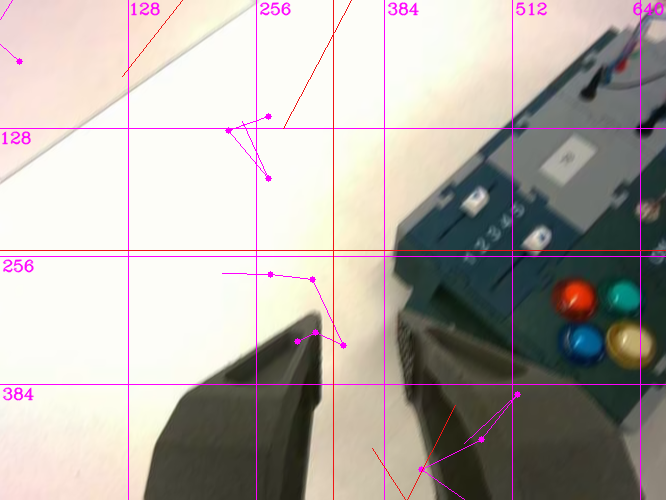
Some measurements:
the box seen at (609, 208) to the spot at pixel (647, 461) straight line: 0.212 m
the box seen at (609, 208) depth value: 0.360 m
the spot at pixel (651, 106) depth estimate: 0.392 m
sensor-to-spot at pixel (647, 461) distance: 0.370 m
